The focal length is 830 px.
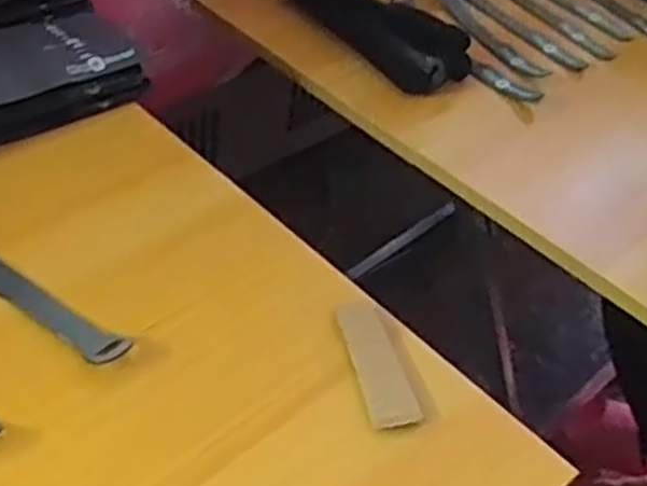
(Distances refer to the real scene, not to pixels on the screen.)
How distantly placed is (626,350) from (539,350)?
41.5 cm

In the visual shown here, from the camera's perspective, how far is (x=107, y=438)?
16.52 inches

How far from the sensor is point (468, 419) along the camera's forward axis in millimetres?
470

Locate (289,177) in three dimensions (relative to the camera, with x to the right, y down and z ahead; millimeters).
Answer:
(-57, -107, 1347)

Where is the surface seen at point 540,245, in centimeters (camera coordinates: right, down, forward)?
(16.3, 0.1, 64.8)

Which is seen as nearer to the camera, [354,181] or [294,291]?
[294,291]

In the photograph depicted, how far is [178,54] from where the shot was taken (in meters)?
0.880

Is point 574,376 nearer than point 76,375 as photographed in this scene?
No

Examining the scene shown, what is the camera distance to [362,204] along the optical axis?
1.307 meters

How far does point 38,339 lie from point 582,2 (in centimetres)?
68.6

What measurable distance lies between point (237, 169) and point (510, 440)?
94.1cm

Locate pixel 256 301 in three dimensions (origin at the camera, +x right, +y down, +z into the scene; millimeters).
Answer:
(-40, 35, 494)

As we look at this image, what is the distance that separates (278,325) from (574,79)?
46.3 cm

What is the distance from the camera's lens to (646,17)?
884mm

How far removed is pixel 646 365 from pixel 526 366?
43.8 centimetres

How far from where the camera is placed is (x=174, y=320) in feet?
1.570

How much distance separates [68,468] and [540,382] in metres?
0.962

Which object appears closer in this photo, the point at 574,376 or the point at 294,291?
the point at 294,291

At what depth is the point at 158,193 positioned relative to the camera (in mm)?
539

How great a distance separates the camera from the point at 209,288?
19.58 inches

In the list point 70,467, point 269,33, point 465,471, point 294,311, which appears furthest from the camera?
point 269,33

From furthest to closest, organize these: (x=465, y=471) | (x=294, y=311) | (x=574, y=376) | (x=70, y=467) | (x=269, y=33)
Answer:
(x=574, y=376), (x=269, y=33), (x=294, y=311), (x=465, y=471), (x=70, y=467)

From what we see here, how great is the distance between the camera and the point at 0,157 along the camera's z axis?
0.551 metres
